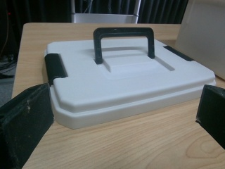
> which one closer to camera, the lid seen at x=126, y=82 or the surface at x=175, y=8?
the lid seen at x=126, y=82
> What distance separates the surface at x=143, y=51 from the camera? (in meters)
0.276m
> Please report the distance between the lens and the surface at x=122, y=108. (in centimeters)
16.6cm
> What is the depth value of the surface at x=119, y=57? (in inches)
9.5in
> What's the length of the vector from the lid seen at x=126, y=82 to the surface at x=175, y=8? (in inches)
86.7in
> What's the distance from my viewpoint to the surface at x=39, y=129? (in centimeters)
7.7cm
